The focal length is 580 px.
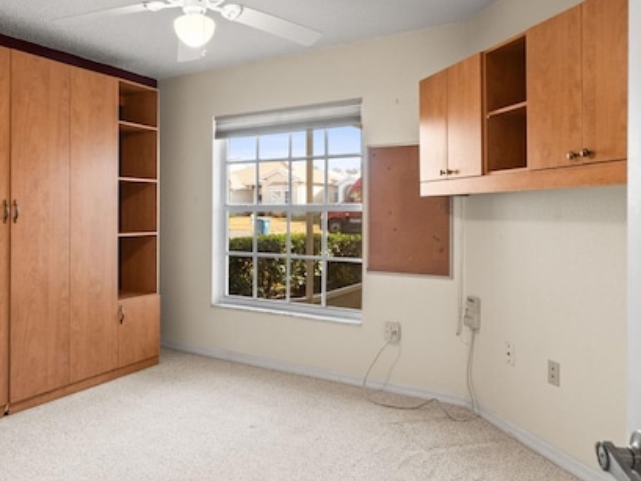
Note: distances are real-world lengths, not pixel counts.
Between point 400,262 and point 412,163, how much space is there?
66 cm

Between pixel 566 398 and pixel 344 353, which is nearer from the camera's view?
pixel 566 398

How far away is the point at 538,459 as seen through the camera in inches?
120

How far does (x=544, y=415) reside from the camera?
10.2 ft

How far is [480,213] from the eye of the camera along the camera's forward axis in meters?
3.60

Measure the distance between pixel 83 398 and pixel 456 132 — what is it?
2806mm

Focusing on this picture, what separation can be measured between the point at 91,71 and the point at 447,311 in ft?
9.51

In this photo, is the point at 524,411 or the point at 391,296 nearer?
the point at 524,411

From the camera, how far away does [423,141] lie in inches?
136

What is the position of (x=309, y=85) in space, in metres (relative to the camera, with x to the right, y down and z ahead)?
(-0.08, -1.15, 4.27)

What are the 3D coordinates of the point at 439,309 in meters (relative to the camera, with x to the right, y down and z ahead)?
(0.75, 0.43, 3.86)

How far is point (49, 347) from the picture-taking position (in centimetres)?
360

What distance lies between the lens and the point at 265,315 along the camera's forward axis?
4560 millimetres

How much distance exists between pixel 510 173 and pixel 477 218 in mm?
932

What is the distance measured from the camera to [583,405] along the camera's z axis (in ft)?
9.43

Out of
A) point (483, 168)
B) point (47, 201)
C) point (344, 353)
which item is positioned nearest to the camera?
point (483, 168)

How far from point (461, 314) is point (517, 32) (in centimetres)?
168

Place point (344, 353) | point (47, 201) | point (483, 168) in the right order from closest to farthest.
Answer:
point (483, 168), point (47, 201), point (344, 353)

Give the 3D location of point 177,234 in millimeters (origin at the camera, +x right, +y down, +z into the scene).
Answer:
(-1229, -55, 4933)

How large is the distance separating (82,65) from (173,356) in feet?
7.95

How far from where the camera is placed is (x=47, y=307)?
3.58 m

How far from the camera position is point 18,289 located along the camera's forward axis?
340 centimetres
